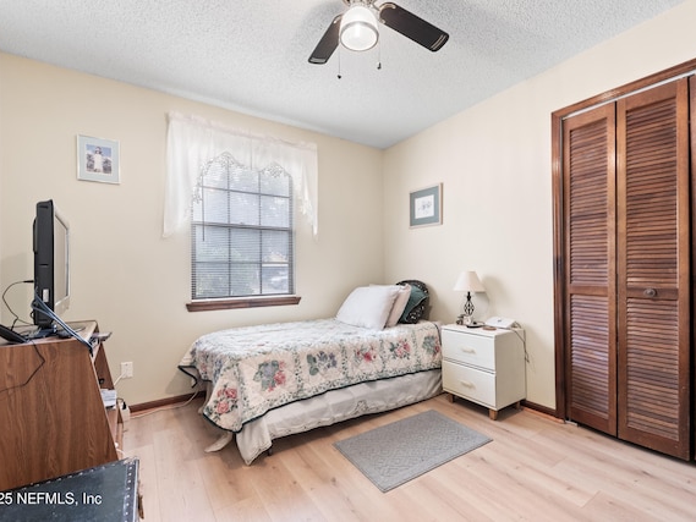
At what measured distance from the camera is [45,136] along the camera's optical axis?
242 cm

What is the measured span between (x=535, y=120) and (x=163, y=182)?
116 inches

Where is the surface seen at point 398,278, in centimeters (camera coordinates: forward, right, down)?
(387, 58, 20)

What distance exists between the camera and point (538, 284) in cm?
250

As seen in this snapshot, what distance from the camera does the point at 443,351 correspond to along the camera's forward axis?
282 cm

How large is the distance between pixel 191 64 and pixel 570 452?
347 cm

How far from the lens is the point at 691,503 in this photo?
5.03 ft

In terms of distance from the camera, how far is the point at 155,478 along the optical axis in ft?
6.10

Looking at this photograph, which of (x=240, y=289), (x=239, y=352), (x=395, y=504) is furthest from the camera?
(x=240, y=289)

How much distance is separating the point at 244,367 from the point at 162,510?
73 centimetres

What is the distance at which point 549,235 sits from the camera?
7.97 ft

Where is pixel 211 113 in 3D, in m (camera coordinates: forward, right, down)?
(3.00, -1.18, -1.28)

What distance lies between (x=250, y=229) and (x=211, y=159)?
0.67 m

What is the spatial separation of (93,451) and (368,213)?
10.6 feet

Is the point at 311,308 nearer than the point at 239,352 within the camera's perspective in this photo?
No

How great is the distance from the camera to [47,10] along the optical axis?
192 cm

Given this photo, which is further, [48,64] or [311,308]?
[311,308]

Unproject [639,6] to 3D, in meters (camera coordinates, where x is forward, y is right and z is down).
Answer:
(1.85, 1.62, -1.41)

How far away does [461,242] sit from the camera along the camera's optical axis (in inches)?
122

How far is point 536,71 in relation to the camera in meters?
2.46

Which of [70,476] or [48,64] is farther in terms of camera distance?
[48,64]

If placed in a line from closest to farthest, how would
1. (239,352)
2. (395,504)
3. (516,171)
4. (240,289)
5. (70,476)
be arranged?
1. (70,476)
2. (395,504)
3. (239,352)
4. (516,171)
5. (240,289)

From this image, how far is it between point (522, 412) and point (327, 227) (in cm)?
242
